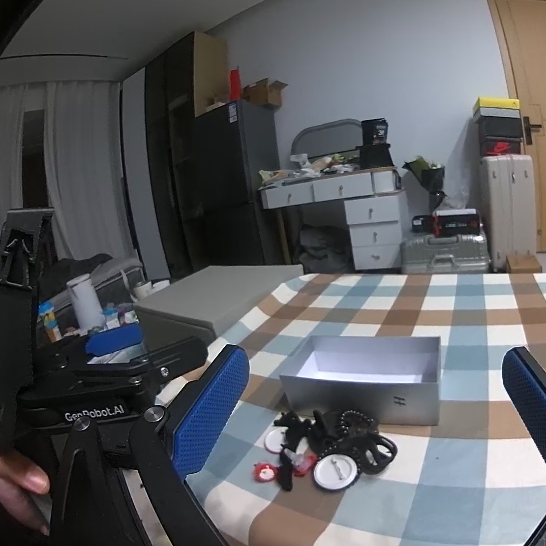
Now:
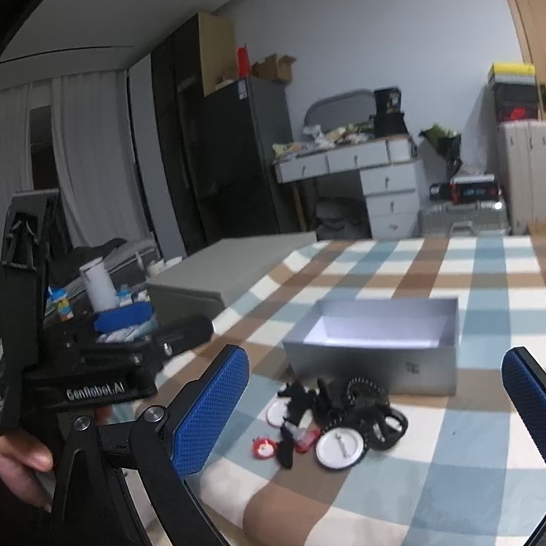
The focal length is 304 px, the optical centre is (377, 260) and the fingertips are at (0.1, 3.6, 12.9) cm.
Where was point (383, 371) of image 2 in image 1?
[373, 403]
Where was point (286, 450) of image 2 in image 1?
[286, 474]
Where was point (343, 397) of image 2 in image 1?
[337, 426]
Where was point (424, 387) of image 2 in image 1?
[410, 418]
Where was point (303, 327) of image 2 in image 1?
[297, 361]
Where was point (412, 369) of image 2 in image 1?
[399, 402]
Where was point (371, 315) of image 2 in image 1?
[360, 351]
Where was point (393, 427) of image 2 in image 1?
[383, 453]
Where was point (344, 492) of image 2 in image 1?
[341, 510]
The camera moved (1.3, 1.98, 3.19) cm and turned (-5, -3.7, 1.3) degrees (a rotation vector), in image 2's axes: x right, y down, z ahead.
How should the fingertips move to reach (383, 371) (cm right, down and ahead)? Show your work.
Same point in image 1: (373, 403)
Lens distortion: large, but it mostly cancels out here
Corrected for the turn = (373, 403) rotated by (5, 3.7, -1.3) degrees = (395, 372)
Shift in x = 395 - 383 = 12 px
Pixels from centre = 395 - 377 = 18 px
Depth = (focal length * move right - pixels from centre * move ahead) / shift = (304 * 1.3 - 18 * 3.19) / 12 = (395.2 - 57.42) / 12 = 337.78 / 12 = 28.1 cm
Right of the camera ≈ 0.6 cm
Down from the camera ≈ 10.8 cm
From the fingertips = (right, down, depth) - fingertips = (0.6, 10.8, 28.1) - (0.1, 3.6, 12.9) = (0.5, 7.2, 15.2) cm
Between the fingers? no
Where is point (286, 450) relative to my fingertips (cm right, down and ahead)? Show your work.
Same point in image 1: (286, 474)
Lens distortion: too large to triangulate
Depth by eye ≈ 22.9 cm
Right of the camera ≈ -8.3 cm
Down from the camera ≈ 17.4 cm
From the fingertips = (right, down, depth) - fingertips = (-8.3, 17.4, 22.9) - (0.1, 3.6, 12.9) = (-8.4, 13.8, 10.0) cm
Between the fingers? no
